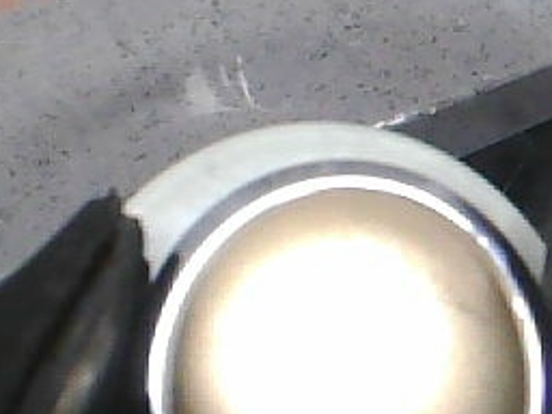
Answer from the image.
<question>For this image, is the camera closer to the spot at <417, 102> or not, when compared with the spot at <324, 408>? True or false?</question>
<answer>False</answer>
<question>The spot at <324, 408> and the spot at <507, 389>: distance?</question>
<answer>0.7in</answer>
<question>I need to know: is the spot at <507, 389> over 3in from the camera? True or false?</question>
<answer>True</answer>
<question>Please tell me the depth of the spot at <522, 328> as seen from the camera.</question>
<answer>4.3in</answer>
